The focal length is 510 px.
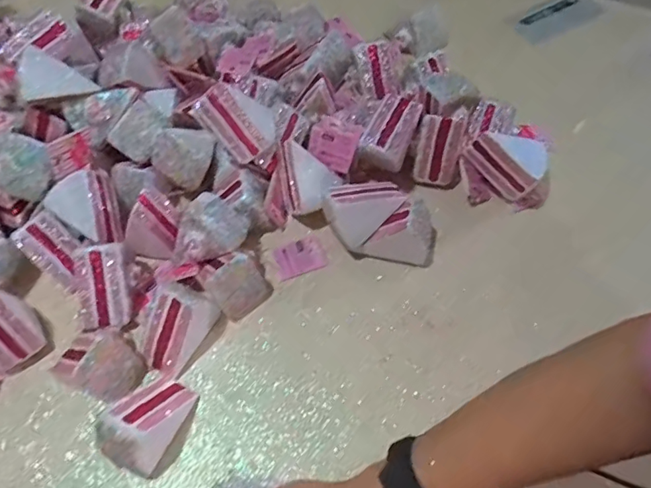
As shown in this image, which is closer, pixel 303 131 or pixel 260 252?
pixel 260 252

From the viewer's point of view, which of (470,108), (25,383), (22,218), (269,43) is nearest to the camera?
(25,383)

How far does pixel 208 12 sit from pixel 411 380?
700 millimetres

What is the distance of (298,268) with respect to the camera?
636 millimetres

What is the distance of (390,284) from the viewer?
0.634 meters

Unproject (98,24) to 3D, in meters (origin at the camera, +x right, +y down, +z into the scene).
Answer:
(-0.365, -0.353, 0.820)

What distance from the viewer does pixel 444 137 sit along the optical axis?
0.653m

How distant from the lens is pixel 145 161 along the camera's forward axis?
25.92 inches

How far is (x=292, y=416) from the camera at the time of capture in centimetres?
52.9

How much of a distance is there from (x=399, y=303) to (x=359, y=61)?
0.410m

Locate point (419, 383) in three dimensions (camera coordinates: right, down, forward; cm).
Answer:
(10.1, 15.1, 55.0)

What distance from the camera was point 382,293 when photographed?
0.620 metres

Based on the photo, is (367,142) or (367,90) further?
(367,90)

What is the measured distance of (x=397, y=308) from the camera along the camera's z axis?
612 millimetres

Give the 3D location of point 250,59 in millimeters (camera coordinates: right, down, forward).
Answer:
(-113, -279, 771)

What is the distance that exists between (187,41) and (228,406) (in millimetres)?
494

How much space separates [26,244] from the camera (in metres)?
0.602

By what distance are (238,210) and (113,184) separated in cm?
17.1

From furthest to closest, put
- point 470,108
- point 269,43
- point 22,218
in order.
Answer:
point 269,43
point 470,108
point 22,218

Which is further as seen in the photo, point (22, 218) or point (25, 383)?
point (22, 218)

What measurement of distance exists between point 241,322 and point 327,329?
10.0cm

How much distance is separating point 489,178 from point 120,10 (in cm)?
65.8

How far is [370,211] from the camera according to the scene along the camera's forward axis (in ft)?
2.030
